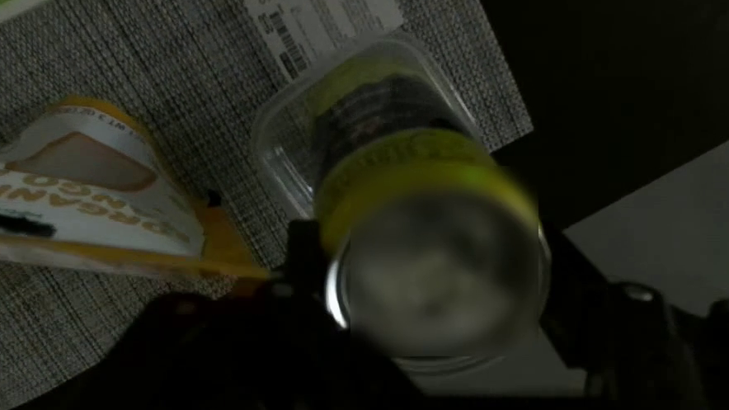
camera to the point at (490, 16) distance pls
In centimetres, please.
28.5 centimetres.

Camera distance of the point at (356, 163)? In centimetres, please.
15.6 centimetres.

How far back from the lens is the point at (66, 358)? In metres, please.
0.305 metres.

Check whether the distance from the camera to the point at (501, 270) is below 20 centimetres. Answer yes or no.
Yes.

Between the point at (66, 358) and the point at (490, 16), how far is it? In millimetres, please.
272 millimetres.

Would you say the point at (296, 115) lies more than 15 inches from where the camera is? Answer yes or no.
No.

